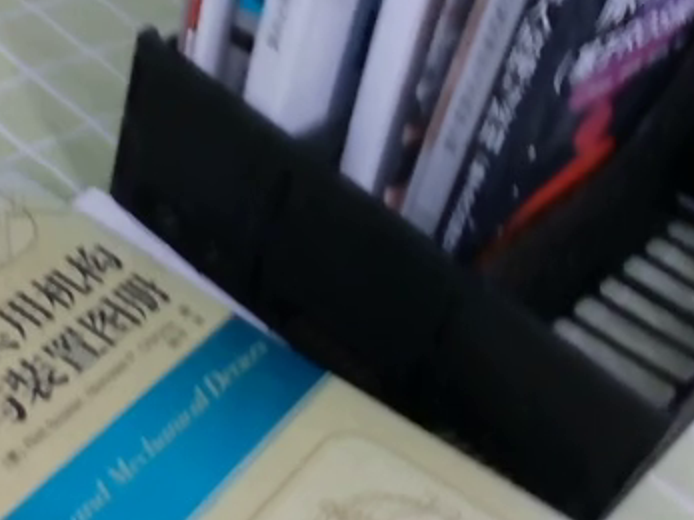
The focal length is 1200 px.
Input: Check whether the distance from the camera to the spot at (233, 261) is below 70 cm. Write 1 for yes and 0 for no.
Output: 1
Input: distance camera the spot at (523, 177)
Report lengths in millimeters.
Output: Looks like 441 mm.
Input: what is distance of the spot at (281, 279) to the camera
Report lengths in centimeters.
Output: Looks like 47.3 cm.
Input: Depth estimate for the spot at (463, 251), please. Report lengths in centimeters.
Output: I'd say 44.2 cm.
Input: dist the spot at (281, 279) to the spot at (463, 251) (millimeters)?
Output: About 75 mm.
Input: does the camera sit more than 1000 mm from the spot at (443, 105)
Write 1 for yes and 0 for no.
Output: 0
